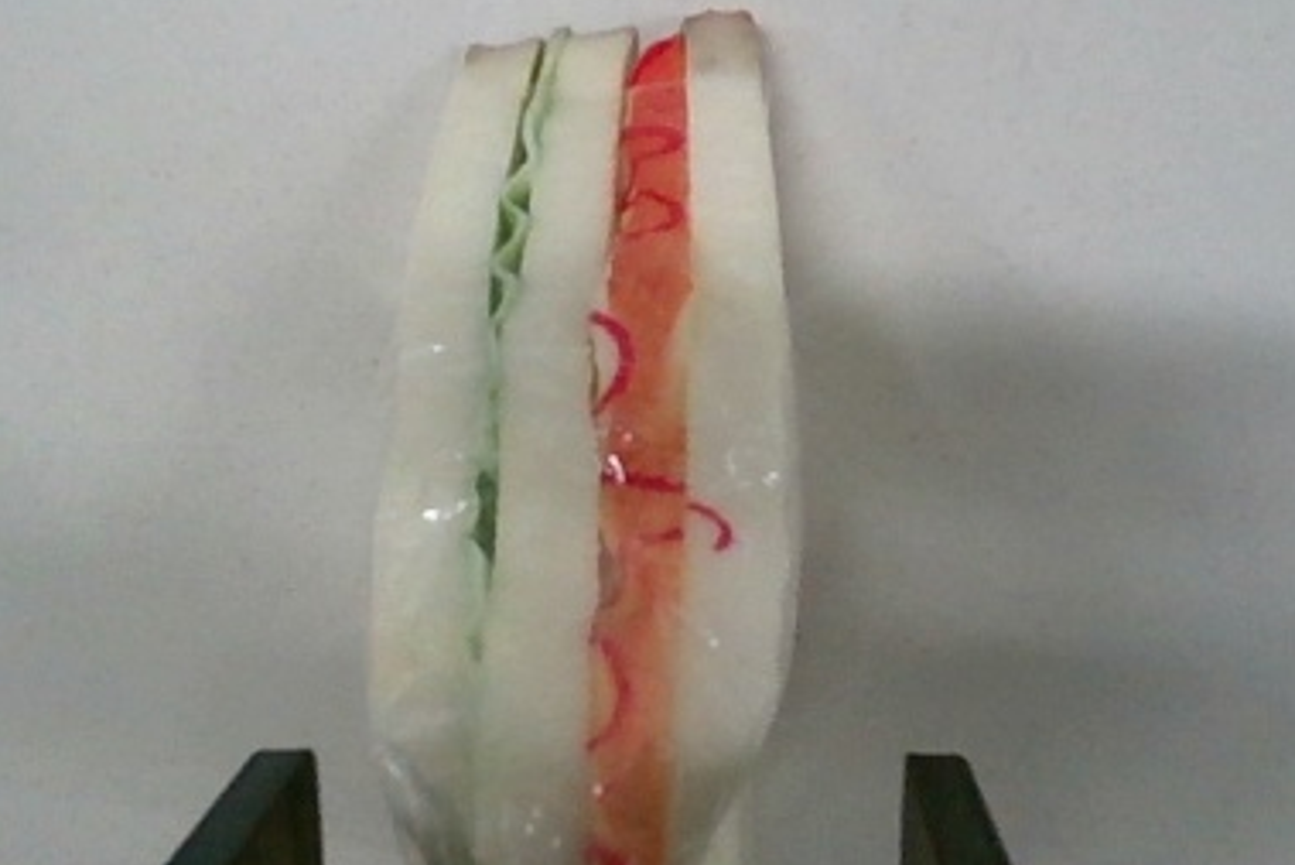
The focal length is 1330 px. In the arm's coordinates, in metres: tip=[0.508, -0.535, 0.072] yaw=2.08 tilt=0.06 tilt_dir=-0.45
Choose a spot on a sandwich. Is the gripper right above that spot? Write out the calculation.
Sandwich: at (596, 562)
Where the gripper would land: (618, 798)
Gap right in the image ≈ -0.002 m
Gap up in the image ≈ 0.032 m
Image right, in the arm's axes = (cos(yaw), sin(yaw)) = (cos(2.08), sin(2.08)) = (-0.487, 0.873)
Image up, in the arm's axes = (-sin(yaw), cos(yaw)) = (-0.873, -0.487)
Move = gap right × image right + gap up × image up = -0.002 × (-0.487, 0.873) + 0.032 × (-0.873, -0.487) = (-0.027, -0.017) m
Target = tip + move = (0.508, -0.535) + (-0.027, -0.017) = (0.481, -0.552) m
Distance to move = √((-0.027)² + (-0.017)²) = 0.032 m
Lined up (within 0.02 m)? 0.032 ≥ 0.02, so no
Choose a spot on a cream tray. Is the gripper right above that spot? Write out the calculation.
Cream tray: at (1255, 391)
Where the gripper would land: (618, 798)
Gap right in the image ≈ 0.099 m
Gap up in the image ≈ 0.036 m
Image right, in the arm's axes = (cos(yaw), sin(yaw)) = (cos(2.08), sin(2.08)) = (-0.487, 0.873)
Image up, in the arm's axes = (-sin(yaw), cos(yaw)) = (-0.873, -0.487)
Move = gap right × image right + gap up × image up = 0.099 × (-0.487, 0.873) + 0.036 × (-0.873, -0.487) = (-0.080, 0.069) m
Target = tip + move = (0.508, -0.535) + (-0.080, 0.069) = (0.428, -0.466) m
Distance to move = √((-0.080)² + 0.069²) = 0.106 m
Lined up (within 0.02 m)? 0.106 ≥ 0.02, so no
